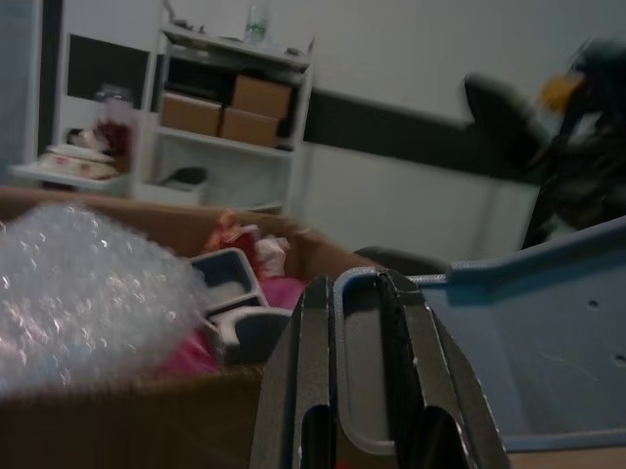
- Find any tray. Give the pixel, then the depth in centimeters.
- x=362, y=382, 9.1 cm
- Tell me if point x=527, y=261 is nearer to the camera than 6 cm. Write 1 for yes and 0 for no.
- 0
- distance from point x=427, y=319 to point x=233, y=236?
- Estimated: 35.1 cm.
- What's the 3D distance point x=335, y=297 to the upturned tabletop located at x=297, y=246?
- This photo doesn't show any upturned tabletop.
